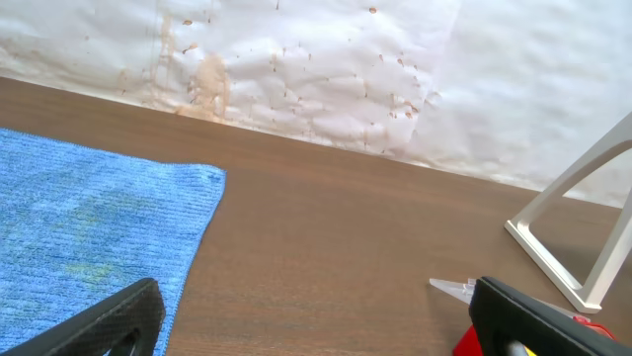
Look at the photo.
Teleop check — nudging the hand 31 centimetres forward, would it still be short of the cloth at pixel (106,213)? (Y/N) N
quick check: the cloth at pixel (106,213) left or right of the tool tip left
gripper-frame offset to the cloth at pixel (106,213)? 22.0 centimetres to the left, then 10.2 centimetres down, then 19.0 centimetres forward
